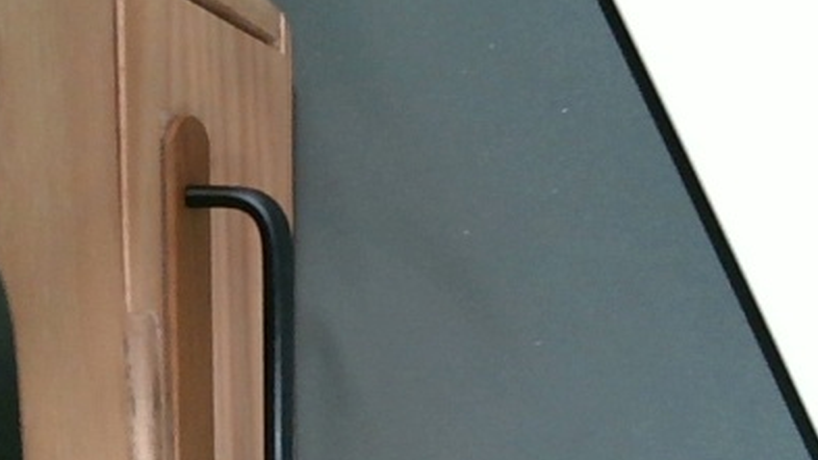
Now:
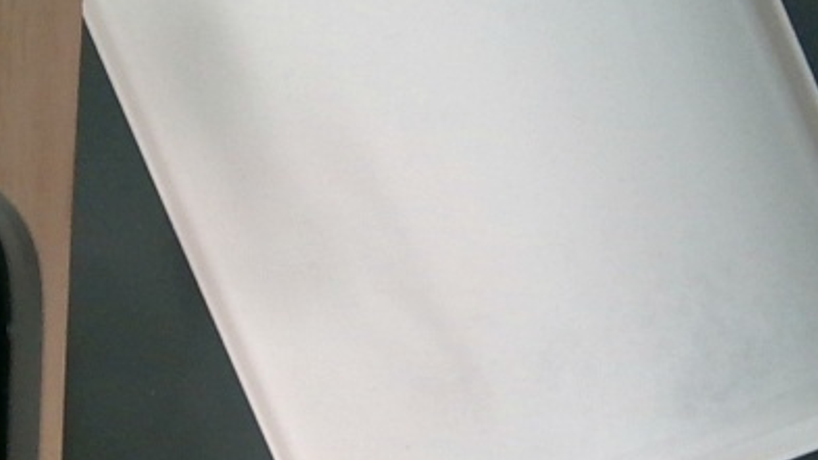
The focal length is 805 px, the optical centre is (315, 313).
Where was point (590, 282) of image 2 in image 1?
out of view
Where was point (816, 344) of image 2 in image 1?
out of view
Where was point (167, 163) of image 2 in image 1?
[697, 152]
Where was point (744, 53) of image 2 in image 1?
out of view
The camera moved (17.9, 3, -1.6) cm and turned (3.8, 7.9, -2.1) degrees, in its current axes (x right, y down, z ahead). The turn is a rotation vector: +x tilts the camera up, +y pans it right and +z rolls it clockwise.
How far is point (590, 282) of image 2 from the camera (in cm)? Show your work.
Match in image 1: out of view, so can't triangulate
Depth by eye ≈ 34.5 cm
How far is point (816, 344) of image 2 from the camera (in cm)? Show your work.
Match in image 1: out of view, so can't triangulate
Depth by eye ≈ 33.5 cm
